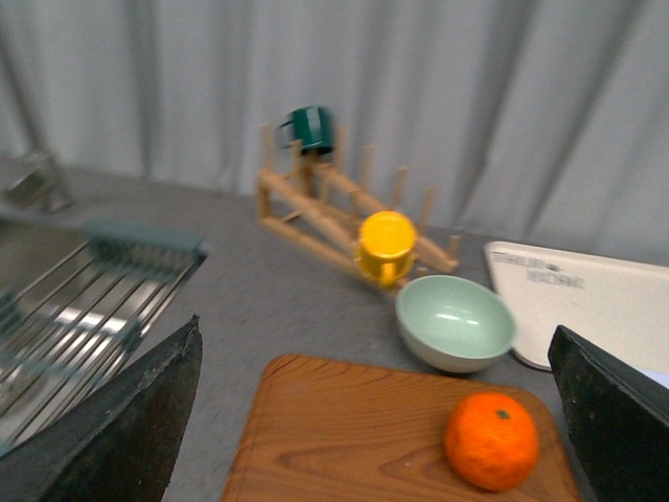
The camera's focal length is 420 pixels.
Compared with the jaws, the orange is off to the right.
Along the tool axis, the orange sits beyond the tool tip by 13.6 cm.
